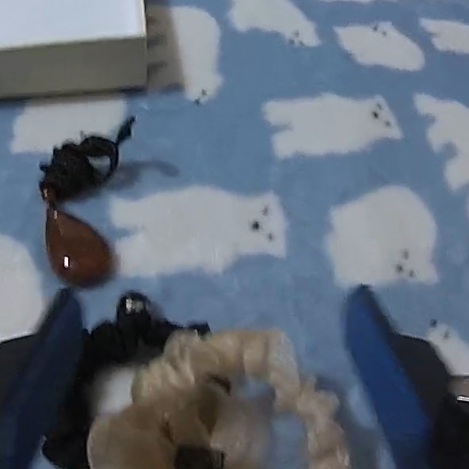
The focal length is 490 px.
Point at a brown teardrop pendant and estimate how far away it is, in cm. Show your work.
Position in the image: (80, 257)
Opposite edges: (57, 275), (88, 224)
Size in the image = sqrt((88 - 57)^2 + (275 - 224)^2) = 60 px
Physical size: about 2.4 cm
Depth = focal length * physical size / size in the image = 490 * 2.4 / 60 = 19.6 cm
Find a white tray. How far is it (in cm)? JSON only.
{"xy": [49, 17], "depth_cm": 29.9}
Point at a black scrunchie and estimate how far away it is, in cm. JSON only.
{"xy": [137, 328], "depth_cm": 16.0}
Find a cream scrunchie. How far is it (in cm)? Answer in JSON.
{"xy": [181, 406], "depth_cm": 12.5}
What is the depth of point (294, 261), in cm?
19.9
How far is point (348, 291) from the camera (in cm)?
19.1
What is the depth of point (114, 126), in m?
0.24
